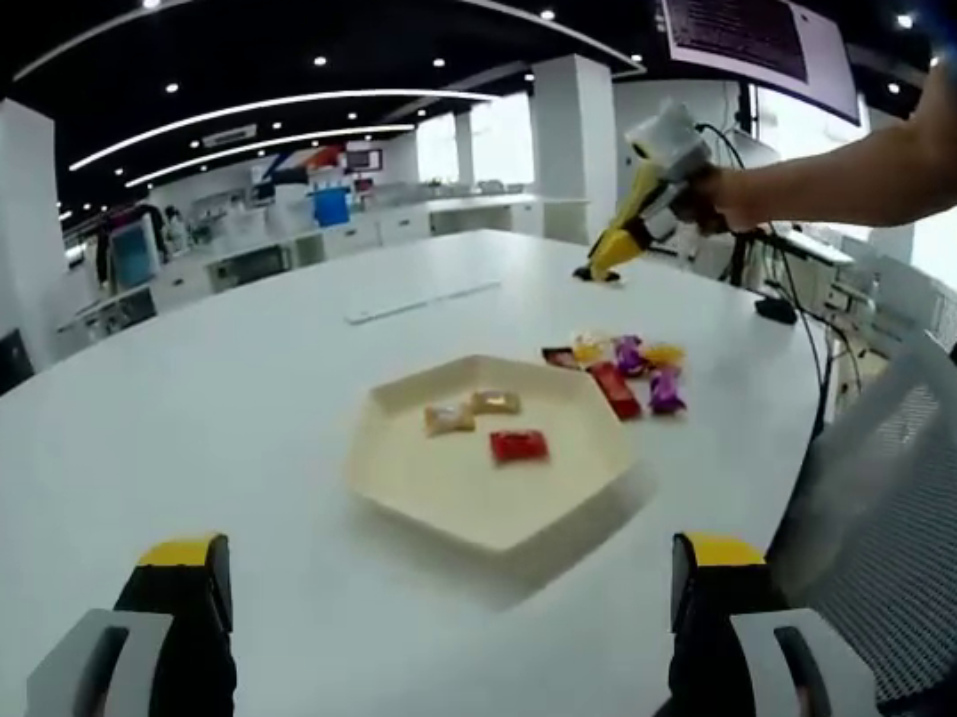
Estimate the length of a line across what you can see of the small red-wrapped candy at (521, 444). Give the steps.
Physical size ≈ 4.2 cm
Endpoints: (492, 448), (545, 442)
Size in pixels = √((545 - 492)² + (448 - 442)²) = 53 px
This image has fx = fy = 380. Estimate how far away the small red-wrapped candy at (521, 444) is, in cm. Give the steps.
Distance from the camera = focal length · physical size / size in pixels = 380 · 4.2 / 53 = 30.1 cm
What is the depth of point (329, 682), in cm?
13.8
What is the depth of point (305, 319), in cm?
62.1
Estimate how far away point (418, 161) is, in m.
5.767
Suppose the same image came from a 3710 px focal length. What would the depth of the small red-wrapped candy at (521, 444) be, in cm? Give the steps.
Distance from the camera = focal length · physical size / size in pixels = 3710 · 4.2 / 53 = 294.0 cm
